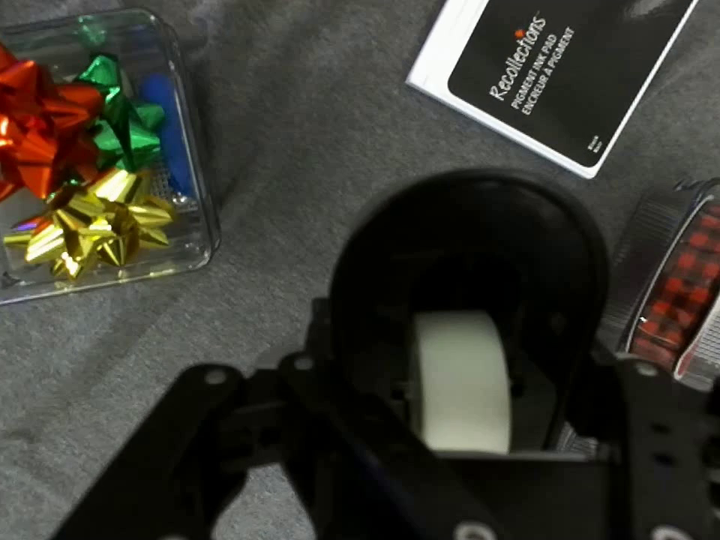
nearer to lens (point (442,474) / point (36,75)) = Point (442,474)
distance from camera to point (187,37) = 297 millimetres
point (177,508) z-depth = 81 millimetres
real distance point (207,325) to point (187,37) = 166 millimetres
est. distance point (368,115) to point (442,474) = 267 millimetres
